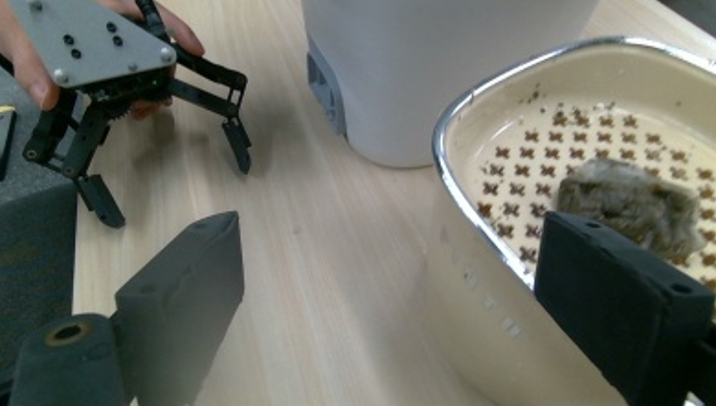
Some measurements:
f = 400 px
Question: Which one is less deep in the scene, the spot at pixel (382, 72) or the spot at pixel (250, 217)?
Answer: The spot at pixel (382, 72).

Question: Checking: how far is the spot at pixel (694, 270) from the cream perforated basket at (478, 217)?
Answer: 9.1 cm.

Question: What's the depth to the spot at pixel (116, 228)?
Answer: 28.4 cm.

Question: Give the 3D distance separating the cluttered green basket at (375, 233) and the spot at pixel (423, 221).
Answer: I can't answer that: there isn't a cluttered green basket in the photo.

